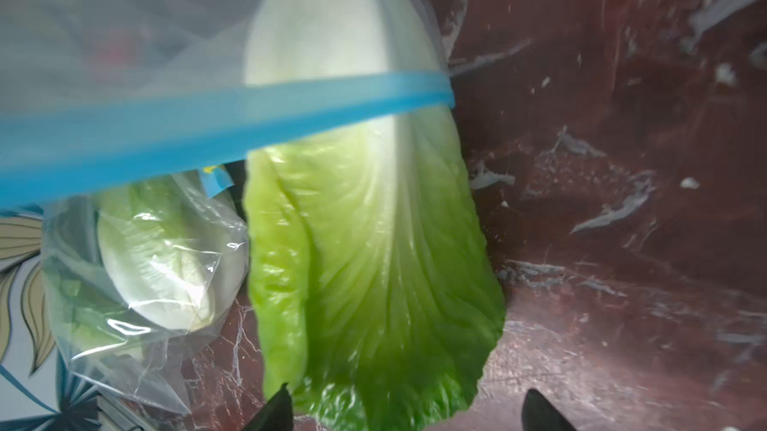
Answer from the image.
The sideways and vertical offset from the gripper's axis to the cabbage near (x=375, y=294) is 0.5 in to the left and 0.9 in up.
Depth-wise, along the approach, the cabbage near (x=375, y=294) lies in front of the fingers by 1.0 in.
